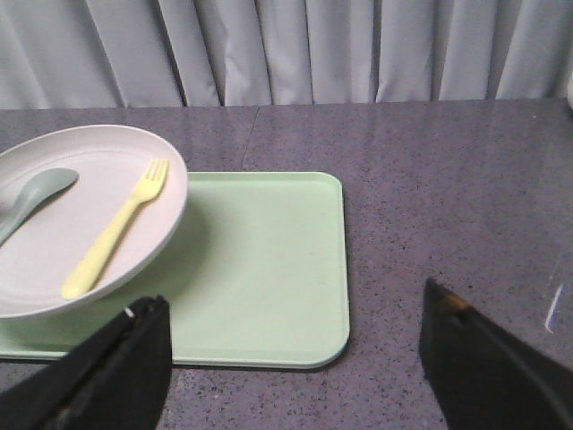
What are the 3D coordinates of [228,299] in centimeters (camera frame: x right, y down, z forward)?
(-4.8, 8.4, 38.9)

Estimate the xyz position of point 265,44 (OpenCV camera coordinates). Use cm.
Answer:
(-2.9, -25.4, 70.2)

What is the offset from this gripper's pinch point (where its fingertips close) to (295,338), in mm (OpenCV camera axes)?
(6, 74, 235)

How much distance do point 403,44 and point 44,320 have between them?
1.911 feet

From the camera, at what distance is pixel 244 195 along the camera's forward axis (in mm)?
517

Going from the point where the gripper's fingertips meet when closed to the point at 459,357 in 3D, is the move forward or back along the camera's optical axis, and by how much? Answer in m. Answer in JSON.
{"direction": "back", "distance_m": 0.024}

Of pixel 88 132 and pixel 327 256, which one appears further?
pixel 88 132

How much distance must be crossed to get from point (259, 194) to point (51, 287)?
23.2cm

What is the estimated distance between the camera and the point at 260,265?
421 millimetres

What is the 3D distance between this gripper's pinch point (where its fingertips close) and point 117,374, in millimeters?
46

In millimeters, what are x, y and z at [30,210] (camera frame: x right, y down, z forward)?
(-261, 7, 459)

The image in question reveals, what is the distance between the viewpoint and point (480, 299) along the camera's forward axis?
0.375 metres

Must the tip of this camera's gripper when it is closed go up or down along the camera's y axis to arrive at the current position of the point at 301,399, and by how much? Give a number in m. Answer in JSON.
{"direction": "down", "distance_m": 0.105}

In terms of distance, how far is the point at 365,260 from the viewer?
0.422 m

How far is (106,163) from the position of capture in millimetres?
491

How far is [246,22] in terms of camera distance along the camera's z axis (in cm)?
67.3

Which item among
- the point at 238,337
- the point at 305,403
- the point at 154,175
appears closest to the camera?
the point at 305,403

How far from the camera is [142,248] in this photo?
0.401m

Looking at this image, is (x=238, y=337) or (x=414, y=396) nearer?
(x=414, y=396)

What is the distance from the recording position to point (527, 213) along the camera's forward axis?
46.5 cm

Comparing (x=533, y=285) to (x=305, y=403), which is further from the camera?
(x=533, y=285)

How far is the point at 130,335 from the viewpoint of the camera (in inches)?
3.64

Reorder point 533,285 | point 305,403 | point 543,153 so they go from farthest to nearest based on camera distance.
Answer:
point 543,153, point 533,285, point 305,403

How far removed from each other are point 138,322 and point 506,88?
73.4 cm

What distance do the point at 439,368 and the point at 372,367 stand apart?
0.793 ft

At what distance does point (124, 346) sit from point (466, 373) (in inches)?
2.72

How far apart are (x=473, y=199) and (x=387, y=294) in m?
0.181
